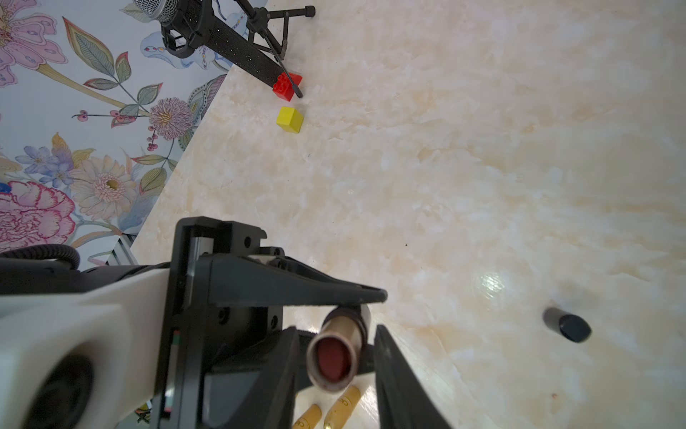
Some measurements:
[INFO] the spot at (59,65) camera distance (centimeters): 38.7
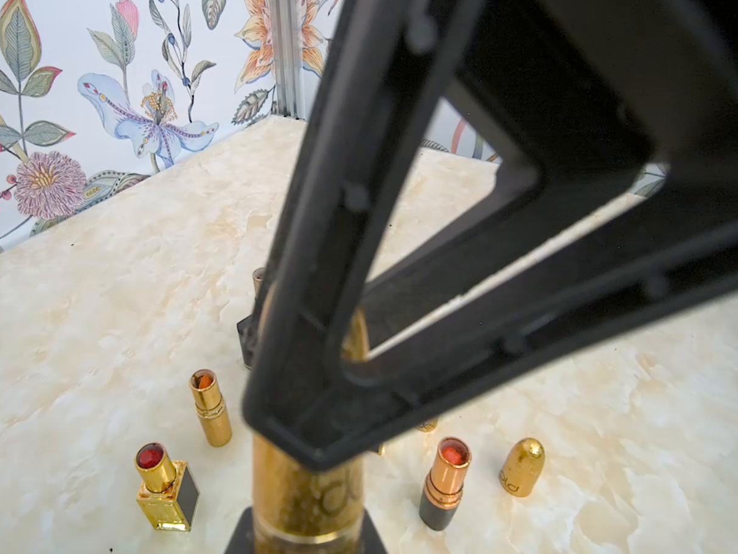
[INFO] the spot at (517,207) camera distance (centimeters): 8.0
